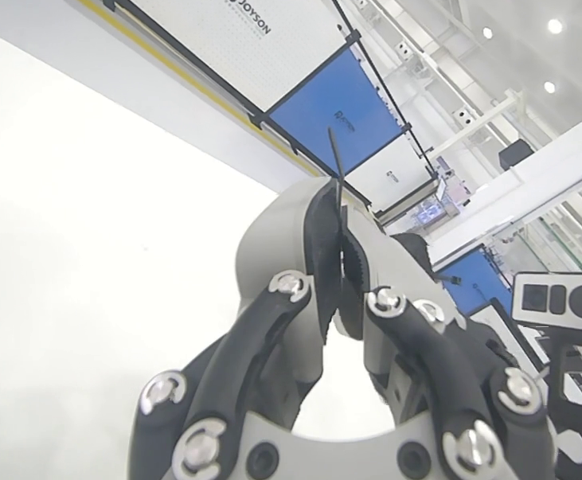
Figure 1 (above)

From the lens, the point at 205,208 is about 19.9 inches away.
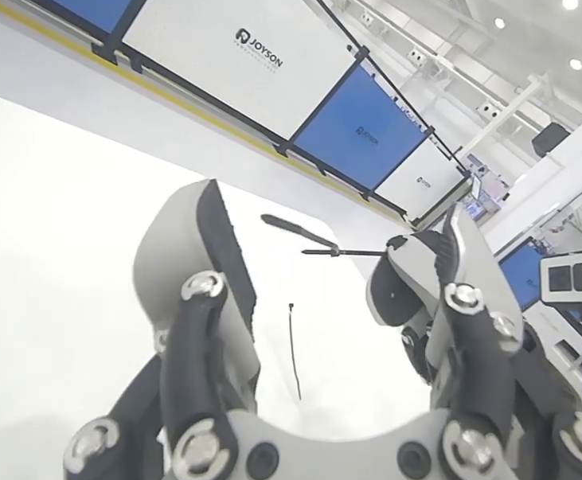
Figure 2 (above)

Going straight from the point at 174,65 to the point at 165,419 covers 92.2 inches.
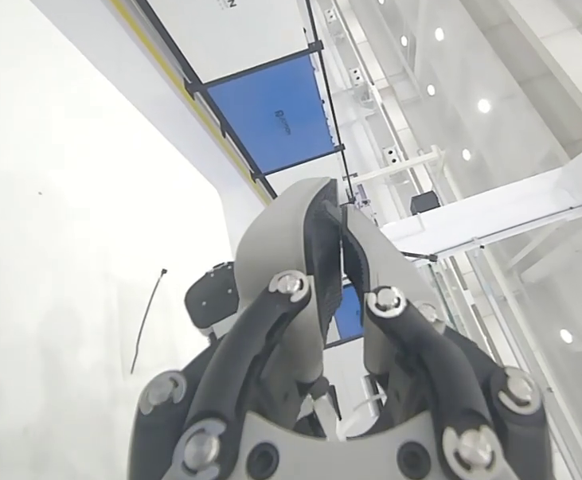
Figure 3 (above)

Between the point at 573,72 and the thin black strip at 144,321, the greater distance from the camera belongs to the point at 573,72.
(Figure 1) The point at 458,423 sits 2.6 inches from the camera.
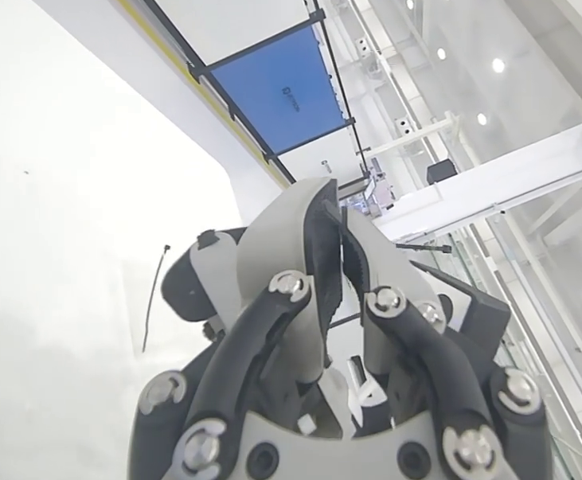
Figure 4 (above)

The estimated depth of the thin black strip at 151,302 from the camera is 15.7 inches.
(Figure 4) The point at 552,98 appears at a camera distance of 127.6 inches.
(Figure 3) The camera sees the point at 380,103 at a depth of 210.9 inches.
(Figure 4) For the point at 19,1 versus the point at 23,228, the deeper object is the point at 19,1.
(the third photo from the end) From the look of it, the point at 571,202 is 105.0 inches from the camera.
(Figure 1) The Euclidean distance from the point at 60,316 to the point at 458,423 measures 11.3 inches.
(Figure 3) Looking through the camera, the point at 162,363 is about 17.3 inches away.
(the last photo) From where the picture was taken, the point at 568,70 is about 119.6 inches away.
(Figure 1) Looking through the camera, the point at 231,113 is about 99.0 inches away.
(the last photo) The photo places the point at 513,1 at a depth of 132.3 inches.
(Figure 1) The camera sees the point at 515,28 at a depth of 153.8 inches.
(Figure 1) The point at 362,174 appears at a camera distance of 143.6 inches.
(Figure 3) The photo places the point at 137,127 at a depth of 20.9 inches.
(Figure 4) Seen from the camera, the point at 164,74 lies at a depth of 82.9 inches.
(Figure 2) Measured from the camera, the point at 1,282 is 11.3 inches away.
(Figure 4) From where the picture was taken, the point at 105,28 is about 66.8 inches away.
